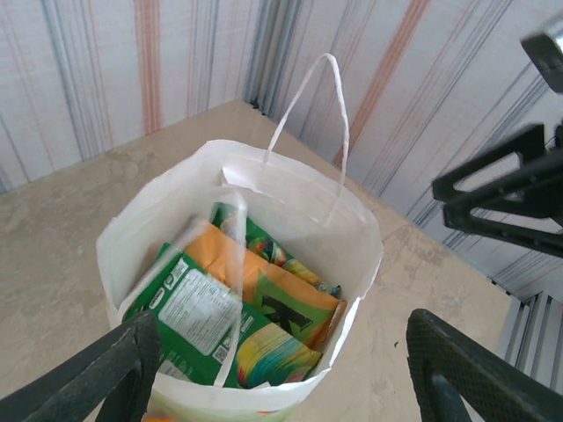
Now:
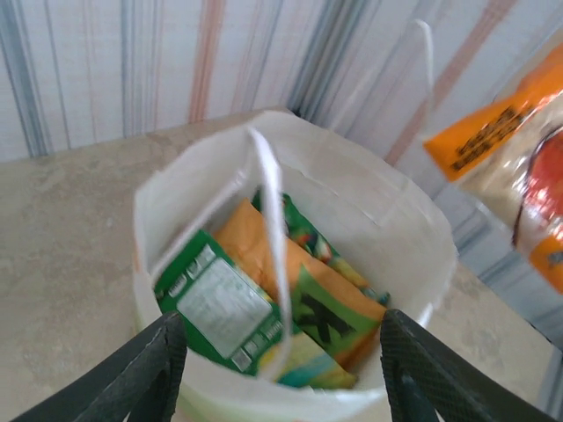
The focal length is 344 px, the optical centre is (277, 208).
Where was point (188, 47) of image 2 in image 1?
[130, 64]
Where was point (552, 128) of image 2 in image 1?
moved
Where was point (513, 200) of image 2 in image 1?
moved
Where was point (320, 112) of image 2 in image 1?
[277, 101]
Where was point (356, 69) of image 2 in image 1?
[305, 55]
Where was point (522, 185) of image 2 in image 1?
moved
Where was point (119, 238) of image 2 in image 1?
[91, 265]
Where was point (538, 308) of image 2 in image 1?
[498, 263]
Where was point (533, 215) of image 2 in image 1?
moved
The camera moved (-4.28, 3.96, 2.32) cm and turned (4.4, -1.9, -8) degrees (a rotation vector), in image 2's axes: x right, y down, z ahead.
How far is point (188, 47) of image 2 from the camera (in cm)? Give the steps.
Match in image 1: (130, 64)
Lens distortion: small
Corrected for the turn = (130, 64) rotated by (-4.4, 1.9, 8) degrees = (166, 78)
Disparity in y = 78 − 47 = 31 px
Pixels from centre = 78 − 208 = -130 px
Depth = (focal length × move down − pixels from centre × move ahead) / disparity = (344 × 3.96 − (-130) × 2.32) / 31 = (1362.24 − (-301.6)) / 31 = 1663.84 / 31 = 53.7 cm
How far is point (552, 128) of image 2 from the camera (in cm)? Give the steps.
Match in image 1: it moved, so can't triangulate
Depth by eye ≈ 11.2 cm
